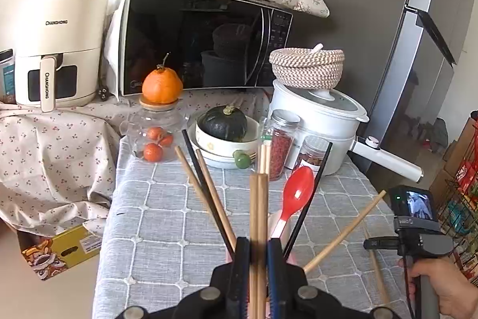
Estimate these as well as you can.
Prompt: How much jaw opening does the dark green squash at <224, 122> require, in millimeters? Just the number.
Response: 104

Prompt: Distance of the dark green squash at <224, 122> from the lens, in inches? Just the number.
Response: 19.8

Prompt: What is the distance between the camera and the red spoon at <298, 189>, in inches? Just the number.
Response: 9.3

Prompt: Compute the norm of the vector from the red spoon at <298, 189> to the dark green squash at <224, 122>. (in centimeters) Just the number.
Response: 31.8

